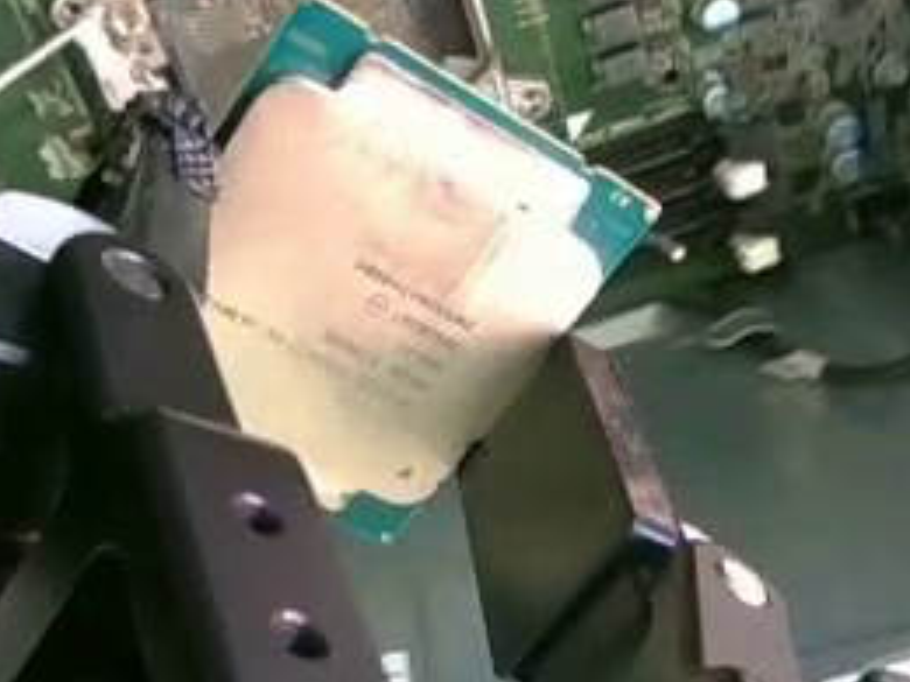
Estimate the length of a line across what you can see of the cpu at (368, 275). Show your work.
True span ~ 4.2 cm
Endpoints: (217, 180), (528, 376)
Span in the image = sqrt((528 - 217)**2 + (376 - 180)**2) = 368 px
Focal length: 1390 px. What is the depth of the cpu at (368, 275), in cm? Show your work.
Distance from the camera = focal length * true span / span in the image = 1390 * 4.2 / 368 = 15.9 cm
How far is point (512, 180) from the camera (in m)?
0.147
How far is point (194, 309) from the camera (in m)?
0.115
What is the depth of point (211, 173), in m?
0.143
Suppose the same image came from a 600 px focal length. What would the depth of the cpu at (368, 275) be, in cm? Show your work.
Distance from the camera = focal length * true span / span in the image = 600 * 4.2 / 368 = 6.8 cm
